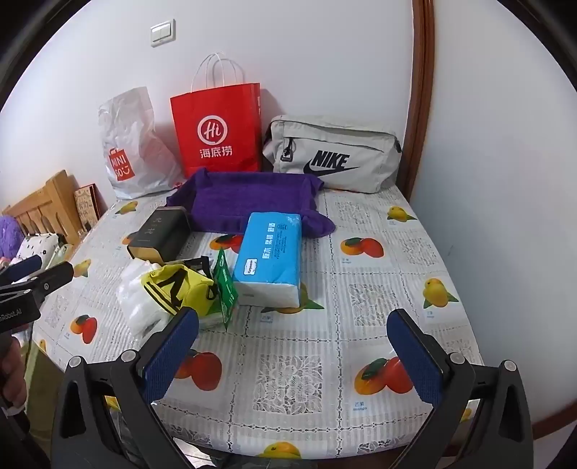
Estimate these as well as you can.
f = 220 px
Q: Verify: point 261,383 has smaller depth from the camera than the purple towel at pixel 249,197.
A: yes
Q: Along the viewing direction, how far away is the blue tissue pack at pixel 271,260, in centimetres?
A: 29.8 cm
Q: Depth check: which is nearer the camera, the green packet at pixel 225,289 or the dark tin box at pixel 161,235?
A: the green packet
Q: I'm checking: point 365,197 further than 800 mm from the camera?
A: no
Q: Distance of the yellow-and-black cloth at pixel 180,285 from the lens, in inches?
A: 10.6 in
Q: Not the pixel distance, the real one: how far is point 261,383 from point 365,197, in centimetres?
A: 48.6 cm
